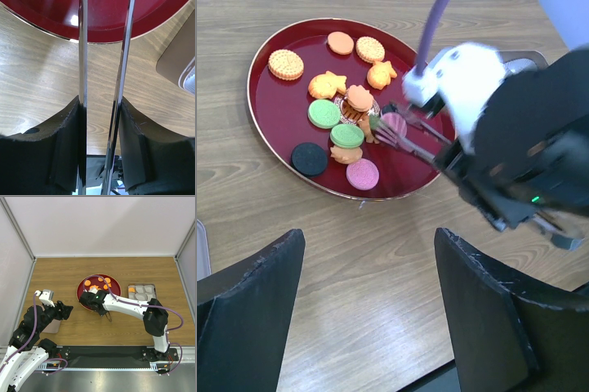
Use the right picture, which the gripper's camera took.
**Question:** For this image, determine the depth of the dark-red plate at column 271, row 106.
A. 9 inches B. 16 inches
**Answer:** B

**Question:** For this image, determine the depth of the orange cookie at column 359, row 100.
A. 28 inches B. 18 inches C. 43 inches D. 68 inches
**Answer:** B

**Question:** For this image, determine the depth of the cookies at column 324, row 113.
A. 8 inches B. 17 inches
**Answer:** B

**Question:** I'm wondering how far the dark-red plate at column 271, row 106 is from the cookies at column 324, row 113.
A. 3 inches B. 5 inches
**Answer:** A

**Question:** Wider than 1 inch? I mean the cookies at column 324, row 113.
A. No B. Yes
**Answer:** B

